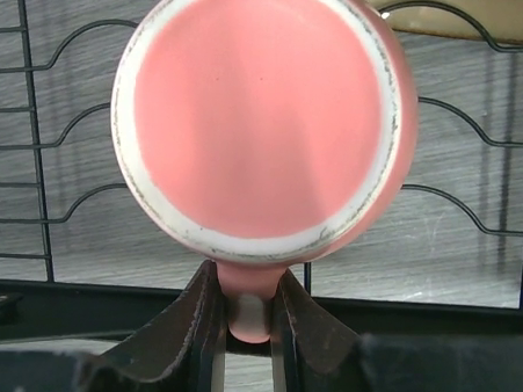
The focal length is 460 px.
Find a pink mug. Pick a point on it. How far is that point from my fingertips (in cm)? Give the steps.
Where the fingertips would meet: at (247, 274), depth ≈ 14.9 cm
Pink mug: at (264, 93), depth ≈ 10.0 cm
Forward = object depth − fingertip depth = 10.0 − 14.9 = -4.9 cm
Right of the fingertips ≈ 0.5 cm
Down from the fingertips ≈ -4.5 cm
Distance = √(forward² + right² + down²) = √((-4.9)² + 0.5² + (-4.5)²) = 6.7 cm
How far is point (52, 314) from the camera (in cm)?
18.0
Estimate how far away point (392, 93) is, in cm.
9.8
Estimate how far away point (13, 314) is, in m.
0.180
